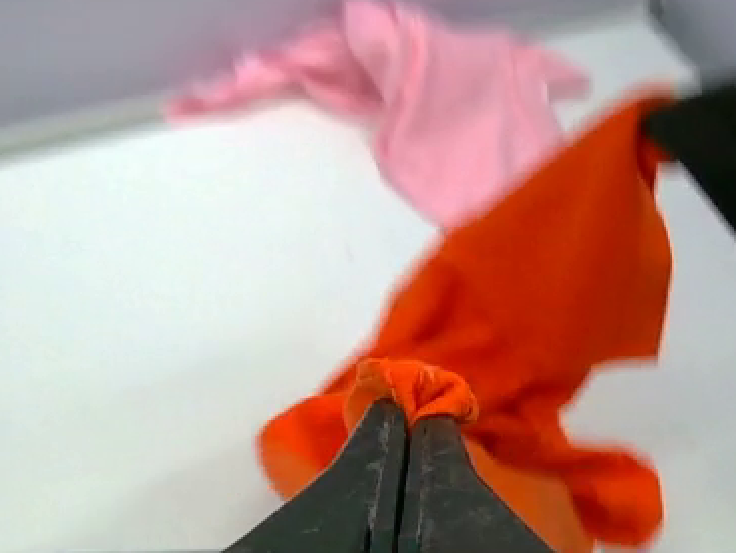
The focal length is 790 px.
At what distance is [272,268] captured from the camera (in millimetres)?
646

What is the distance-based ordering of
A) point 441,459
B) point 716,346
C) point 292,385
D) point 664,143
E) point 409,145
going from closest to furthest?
point 441,459 < point 664,143 < point 292,385 < point 716,346 < point 409,145

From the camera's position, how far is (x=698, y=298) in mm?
657

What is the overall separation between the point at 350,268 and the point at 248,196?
0.369ft

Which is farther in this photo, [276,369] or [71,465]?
[276,369]

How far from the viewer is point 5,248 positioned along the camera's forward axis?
0.640 metres

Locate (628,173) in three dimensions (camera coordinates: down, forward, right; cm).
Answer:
(-3.9, 29.2, 9.9)

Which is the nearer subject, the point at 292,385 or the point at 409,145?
the point at 292,385

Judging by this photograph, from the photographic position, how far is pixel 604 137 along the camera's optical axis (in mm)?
298

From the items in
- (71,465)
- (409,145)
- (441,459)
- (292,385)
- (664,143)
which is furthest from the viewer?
(409,145)

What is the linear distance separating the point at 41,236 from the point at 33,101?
5.02 inches

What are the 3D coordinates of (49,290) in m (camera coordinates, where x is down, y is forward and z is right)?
(0.012, 0.620, -0.239)

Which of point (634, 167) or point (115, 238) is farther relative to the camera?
point (115, 238)

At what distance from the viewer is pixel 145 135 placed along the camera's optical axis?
2.358 ft

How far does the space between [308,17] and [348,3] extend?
4.0 cm

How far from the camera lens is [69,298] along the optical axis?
61.6 centimetres

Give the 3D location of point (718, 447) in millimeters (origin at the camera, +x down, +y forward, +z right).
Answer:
(132, 577, 272)

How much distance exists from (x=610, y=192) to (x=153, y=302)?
41.6 centimetres

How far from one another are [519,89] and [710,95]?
503mm

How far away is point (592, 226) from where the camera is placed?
0.301 meters

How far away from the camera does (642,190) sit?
295 mm

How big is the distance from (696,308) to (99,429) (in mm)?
483

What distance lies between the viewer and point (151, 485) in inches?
21.03
